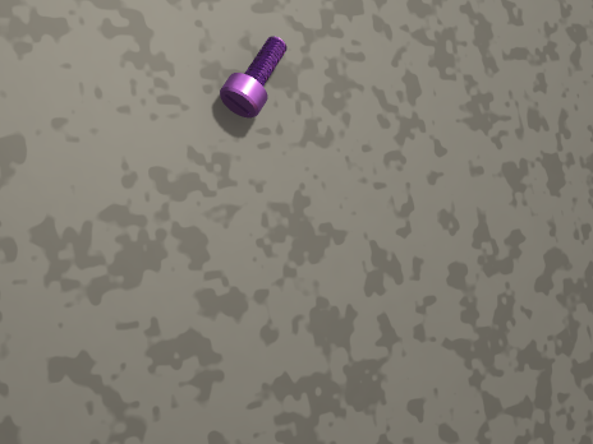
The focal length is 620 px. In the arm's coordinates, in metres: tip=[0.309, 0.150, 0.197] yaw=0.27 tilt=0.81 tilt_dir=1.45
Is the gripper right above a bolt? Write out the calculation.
Bolt: at (249, 84)
Spot straight below the gripper: (135, 347)
Gap right in the image ~ 0.031 m
Gap up in the image ~ 0.085 m
Image right, in the arm's axes = (cos(yaw), sin(yaw)) = (cos(0.27), sin(0.27)) = (0.964, 0.267)
Image up, in the arm's axes = (-sin(yaw), cos(yaw)) = (-0.267, 0.964)
Move = gap right * image right + gap up * image up = 0.031 * (0.964, 0.267) + 0.085 * (-0.267, 0.964) = (0.007, 0.090) m
New position = tip + move = (0.309, 0.150) + (0.007, 0.090) = (0.316, 0.240) m
Distance to move = sqrt(0.007**2 + 0.090**2) = 0.090 m
Lined up (within 0.02 m)? 0.090 >= 0.02, so no
